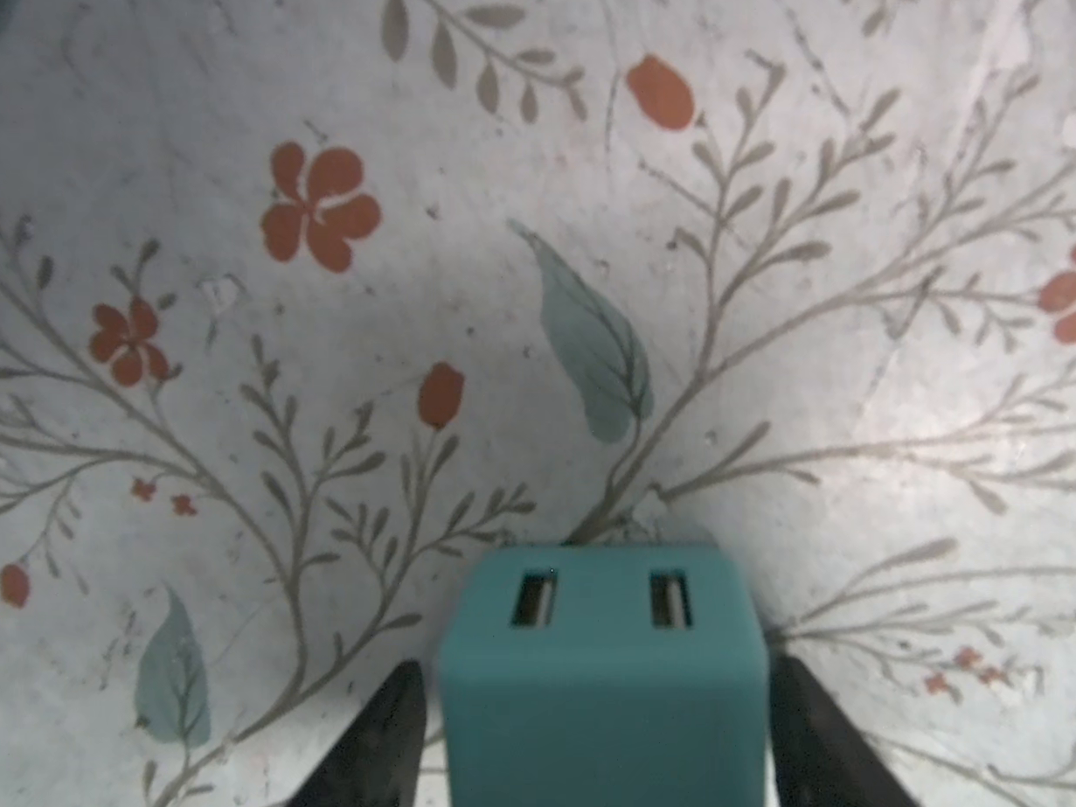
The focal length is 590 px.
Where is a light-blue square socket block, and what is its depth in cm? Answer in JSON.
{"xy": [602, 717], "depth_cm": 6.9}
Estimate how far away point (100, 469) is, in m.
0.093
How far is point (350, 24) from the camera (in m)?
0.074
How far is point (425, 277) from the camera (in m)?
0.082
